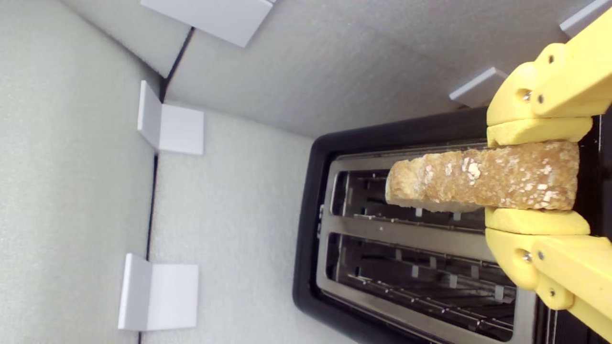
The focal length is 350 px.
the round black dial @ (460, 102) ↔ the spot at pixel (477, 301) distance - no round black dial visible
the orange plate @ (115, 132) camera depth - not in this picture
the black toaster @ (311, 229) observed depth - 17.9 in
